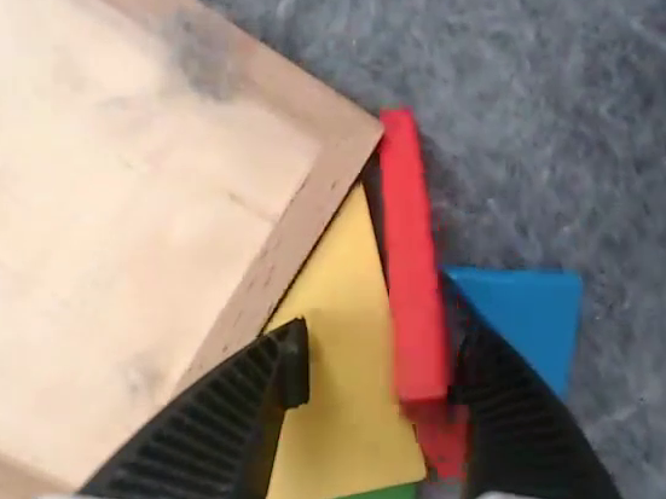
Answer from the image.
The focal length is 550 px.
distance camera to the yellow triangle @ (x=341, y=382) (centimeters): 29.6
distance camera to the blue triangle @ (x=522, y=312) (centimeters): 29.8
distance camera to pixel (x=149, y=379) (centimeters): 30.4
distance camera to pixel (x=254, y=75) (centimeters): 28.4
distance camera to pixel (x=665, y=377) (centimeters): 33.9
